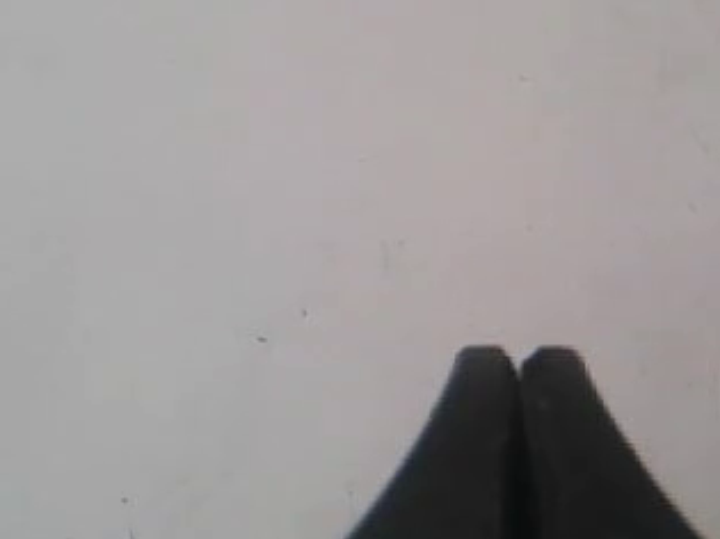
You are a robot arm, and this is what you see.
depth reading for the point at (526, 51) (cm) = 46.2
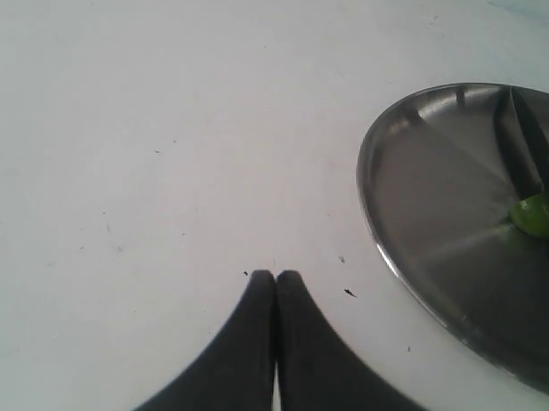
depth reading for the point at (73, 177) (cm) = 26.8
